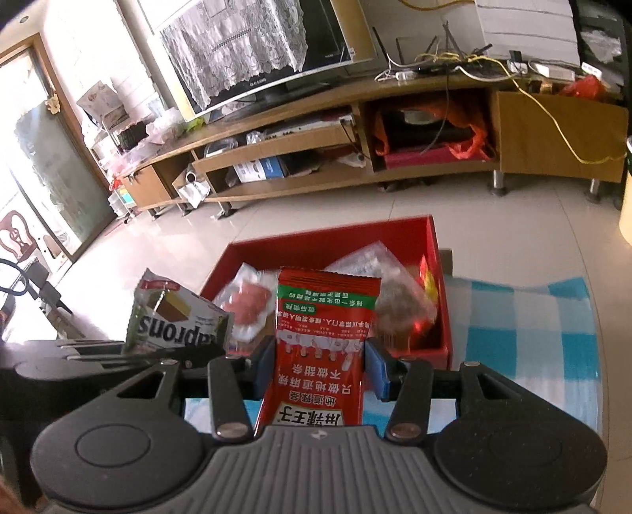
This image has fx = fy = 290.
Relative to the camera, the red spicy-snack packet @ x=321, y=340 sits at a depth of 137 mm.
Out of the blue-and-white checked tablecloth @ x=534, y=328 and the spot at pixel x=395, y=203, the one further from the camera is the spot at pixel x=395, y=203.
The z-distance from the camera to the red box @ x=434, y=244 is 289 mm.
